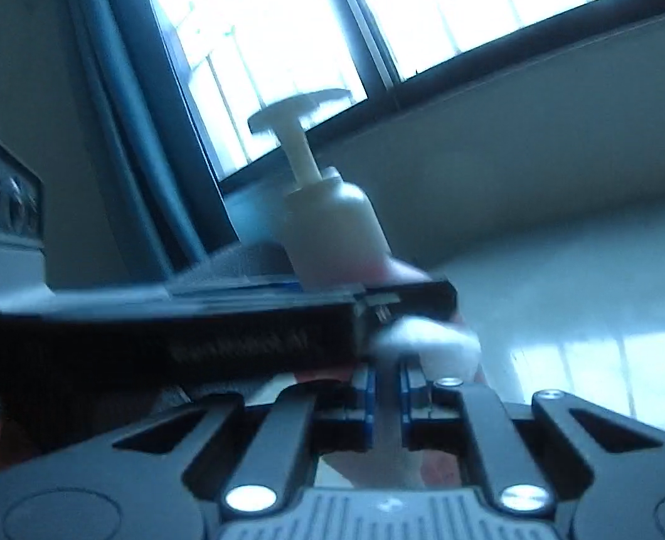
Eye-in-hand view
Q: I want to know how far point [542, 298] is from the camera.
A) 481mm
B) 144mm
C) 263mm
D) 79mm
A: A)
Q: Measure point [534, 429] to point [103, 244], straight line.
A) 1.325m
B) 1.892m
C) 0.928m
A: A)
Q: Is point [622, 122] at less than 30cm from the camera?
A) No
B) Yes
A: A)
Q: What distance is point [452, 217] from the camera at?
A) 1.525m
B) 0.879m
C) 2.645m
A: B)
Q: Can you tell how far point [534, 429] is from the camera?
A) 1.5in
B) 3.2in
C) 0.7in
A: B)
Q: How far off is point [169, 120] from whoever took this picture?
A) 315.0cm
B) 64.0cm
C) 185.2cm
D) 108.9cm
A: D)
